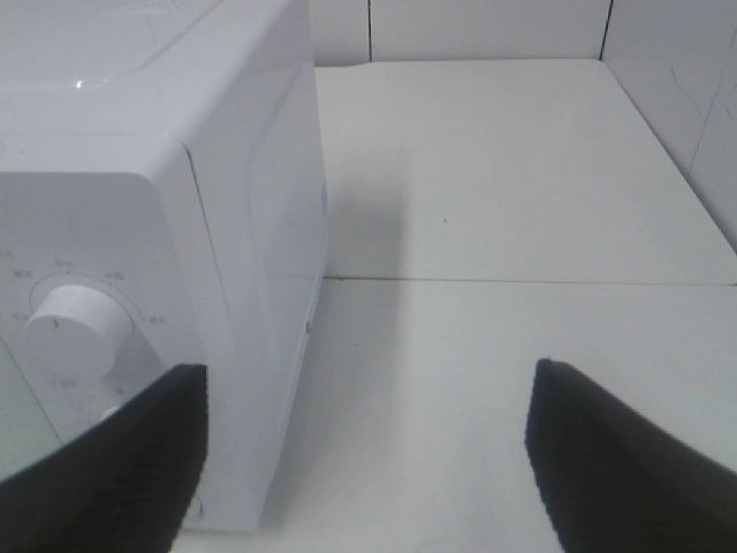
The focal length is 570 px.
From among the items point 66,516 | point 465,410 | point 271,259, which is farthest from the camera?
point 465,410

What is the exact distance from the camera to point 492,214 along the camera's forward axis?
0.599 m

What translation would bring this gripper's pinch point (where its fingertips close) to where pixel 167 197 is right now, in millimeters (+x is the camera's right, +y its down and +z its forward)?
(-73, -52, 89)

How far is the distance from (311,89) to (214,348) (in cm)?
25.6

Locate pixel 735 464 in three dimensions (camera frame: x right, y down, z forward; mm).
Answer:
(236, 135, 374)

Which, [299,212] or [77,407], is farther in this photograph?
[299,212]

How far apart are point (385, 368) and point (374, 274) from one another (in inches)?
4.29

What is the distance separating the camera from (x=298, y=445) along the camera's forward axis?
39.5 centimetres

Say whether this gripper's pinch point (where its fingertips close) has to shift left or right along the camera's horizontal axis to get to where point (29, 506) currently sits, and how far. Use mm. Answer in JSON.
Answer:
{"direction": "left", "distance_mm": 40}

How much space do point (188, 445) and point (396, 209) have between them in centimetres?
52.0

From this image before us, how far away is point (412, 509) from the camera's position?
1.173 ft

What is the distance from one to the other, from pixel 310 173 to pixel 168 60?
177 mm

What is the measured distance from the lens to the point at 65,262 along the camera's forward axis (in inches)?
8.86

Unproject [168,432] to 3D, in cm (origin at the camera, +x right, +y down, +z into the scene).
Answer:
(-3.3, 3.0, 9.6)

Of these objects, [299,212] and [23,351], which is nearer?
[23,351]

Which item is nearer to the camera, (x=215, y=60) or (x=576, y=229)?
(x=215, y=60)

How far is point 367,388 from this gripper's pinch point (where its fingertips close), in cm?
31.9

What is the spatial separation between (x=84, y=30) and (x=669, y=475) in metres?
0.357

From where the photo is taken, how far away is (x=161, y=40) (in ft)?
1.015

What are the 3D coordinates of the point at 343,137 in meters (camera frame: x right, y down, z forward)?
(-0.033, -0.153, 0.752)

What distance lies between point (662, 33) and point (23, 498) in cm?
79.4

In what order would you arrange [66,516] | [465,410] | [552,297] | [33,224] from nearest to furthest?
[66,516], [33,224], [465,410], [552,297]

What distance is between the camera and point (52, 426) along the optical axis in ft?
0.949

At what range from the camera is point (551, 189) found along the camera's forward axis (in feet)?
2.081

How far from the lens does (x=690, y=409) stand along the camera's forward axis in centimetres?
41.4

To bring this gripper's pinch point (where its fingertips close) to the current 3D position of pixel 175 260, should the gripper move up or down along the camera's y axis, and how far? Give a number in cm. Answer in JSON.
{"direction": "up", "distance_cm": 2.9}

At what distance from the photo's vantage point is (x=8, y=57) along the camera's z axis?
298 millimetres
